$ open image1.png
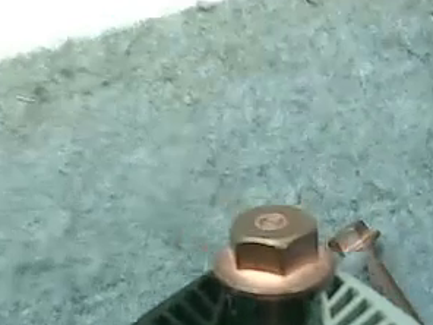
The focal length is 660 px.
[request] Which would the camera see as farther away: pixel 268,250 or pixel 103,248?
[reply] pixel 103,248
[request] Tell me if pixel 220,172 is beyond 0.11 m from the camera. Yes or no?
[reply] yes
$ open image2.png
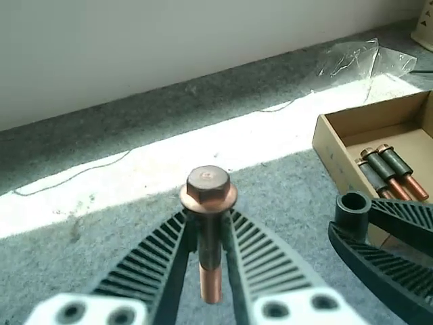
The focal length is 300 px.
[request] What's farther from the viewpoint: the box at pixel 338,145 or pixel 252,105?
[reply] pixel 252,105
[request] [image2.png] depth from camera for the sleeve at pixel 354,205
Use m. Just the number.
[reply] 0.174
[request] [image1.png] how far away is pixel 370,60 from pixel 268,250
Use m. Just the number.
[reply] 0.176
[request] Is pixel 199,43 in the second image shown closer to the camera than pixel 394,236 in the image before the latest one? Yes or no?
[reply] no
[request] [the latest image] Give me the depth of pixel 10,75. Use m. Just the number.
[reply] 0.414
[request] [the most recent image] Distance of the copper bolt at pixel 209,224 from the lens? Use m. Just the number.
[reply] 0.118
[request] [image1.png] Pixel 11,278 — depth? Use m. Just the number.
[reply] 0.253
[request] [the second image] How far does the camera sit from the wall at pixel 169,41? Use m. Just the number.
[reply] 0.455
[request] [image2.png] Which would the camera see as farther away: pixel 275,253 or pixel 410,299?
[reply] pixel 410,299
